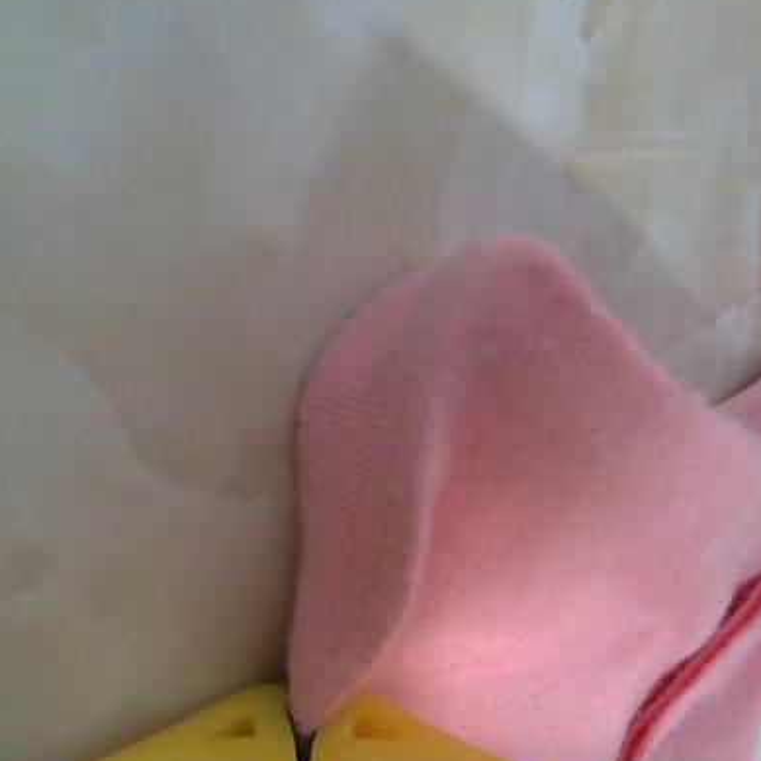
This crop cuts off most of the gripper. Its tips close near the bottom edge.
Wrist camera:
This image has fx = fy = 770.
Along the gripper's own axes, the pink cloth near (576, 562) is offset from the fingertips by 42 mm right, 5 mm up and 29 mm forward.
